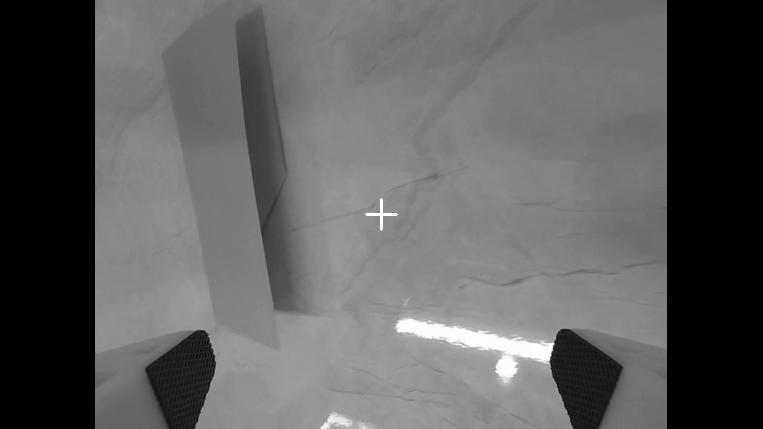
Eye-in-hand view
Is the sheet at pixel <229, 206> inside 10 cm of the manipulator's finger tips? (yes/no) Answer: no
